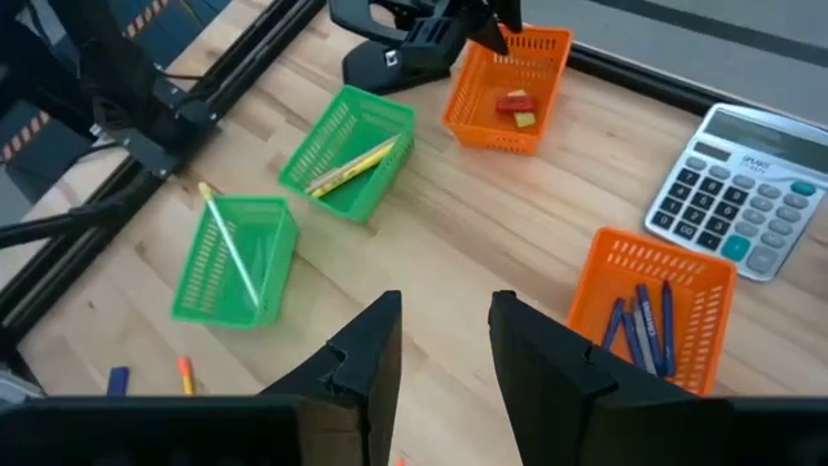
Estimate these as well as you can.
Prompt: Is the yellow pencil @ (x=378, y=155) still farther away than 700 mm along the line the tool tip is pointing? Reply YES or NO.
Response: NO

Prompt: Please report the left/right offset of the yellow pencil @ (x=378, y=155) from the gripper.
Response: Left: 5.2 cm

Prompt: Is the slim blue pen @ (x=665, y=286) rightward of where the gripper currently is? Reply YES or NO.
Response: YES

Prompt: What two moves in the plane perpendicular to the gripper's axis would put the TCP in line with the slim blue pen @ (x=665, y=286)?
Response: Right: 23.4 cm and down: 13.1 cm

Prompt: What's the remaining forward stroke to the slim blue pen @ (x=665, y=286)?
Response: 26.3 cm

